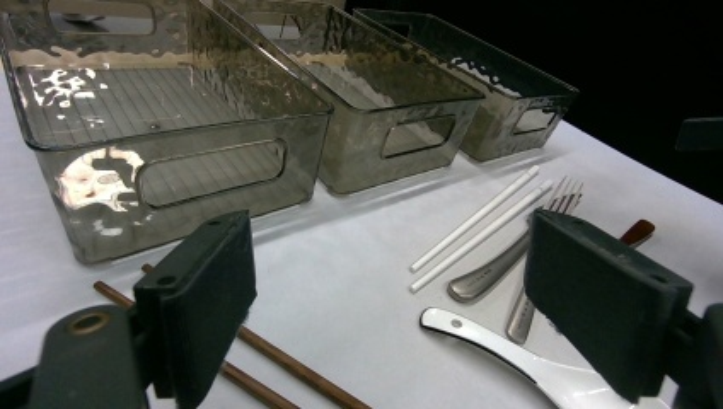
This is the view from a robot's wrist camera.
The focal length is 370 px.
extra depth of the point at (457,159) over the point at (570,329): 31.1 cm.
distance from the point at (16,222) to the point at (512,215): 35.6 cm.
the point at (512,215) camera depth: 33.5 cm.
the point at (127,195) distance from lens: 18.2 cm.
the point at (109,57) depth beyond the point at (16,222): 15.2 cm.
depth of the point at (58,254): 19.8 cm.
